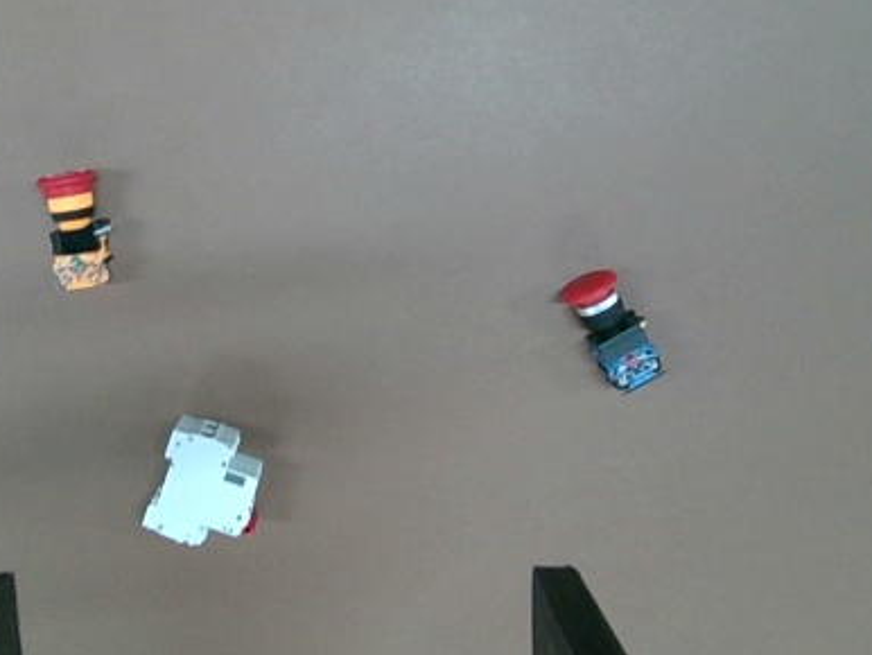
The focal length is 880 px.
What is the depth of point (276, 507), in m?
0.63
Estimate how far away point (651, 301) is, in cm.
59.8
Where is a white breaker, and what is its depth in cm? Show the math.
Position in the image: (204, 484)
Endpoints: (189, 544), (227, 426)
Apparent size = √((227 − 189)² + (544 − 426)²) = 124 px
Actual size ≈ 8.4 cm
Depth = focal length × actual size ÷ apparent size = 880 × 8.4 ÷ 124 = 59.6 cm
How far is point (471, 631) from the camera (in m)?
0.64
